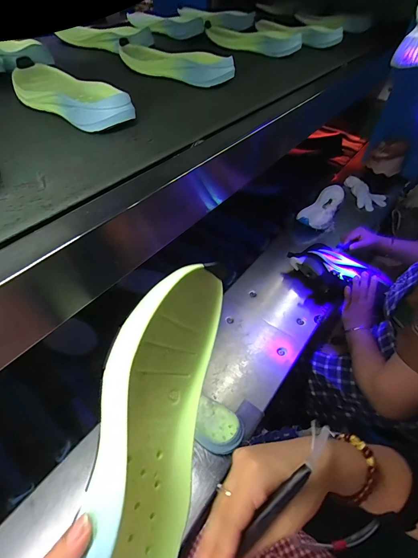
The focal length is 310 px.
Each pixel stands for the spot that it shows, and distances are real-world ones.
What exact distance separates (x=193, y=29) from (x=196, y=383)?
42.30 inches

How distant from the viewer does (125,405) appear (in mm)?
229

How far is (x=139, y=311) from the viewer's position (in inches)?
9.94

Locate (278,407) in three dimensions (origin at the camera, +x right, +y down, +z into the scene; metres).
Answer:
(0.233, 0.431, 1.059)

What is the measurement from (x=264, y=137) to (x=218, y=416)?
0.78 meters

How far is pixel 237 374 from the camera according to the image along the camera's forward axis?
26.74 inches

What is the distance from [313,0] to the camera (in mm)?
1261

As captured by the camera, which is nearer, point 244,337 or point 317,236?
point 244,337

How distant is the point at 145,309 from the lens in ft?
0.83

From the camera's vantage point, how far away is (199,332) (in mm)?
315

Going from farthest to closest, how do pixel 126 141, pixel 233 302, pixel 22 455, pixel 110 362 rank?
1. pixel 233 302
2. pixel 22 455
3. pixel 126 141
4. pixel 110 362

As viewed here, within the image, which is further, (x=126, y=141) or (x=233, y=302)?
(x=233, y=302)

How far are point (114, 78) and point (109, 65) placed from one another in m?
0.04

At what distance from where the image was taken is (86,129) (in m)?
0.48

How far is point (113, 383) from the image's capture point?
23.6 centimetres

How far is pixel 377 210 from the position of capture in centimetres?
117.1

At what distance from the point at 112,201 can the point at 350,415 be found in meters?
0.78

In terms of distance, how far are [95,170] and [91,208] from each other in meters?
0.10

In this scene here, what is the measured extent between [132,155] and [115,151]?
1.07 inches

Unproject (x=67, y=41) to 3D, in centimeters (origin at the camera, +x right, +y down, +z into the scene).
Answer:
(-36.6, -61.3, 81.2)

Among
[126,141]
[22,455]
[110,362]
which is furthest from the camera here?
[22,455]

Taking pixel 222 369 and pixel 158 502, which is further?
pixel 222 369

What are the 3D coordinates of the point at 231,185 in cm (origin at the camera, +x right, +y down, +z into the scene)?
(7.1, -30.0, 100.8)
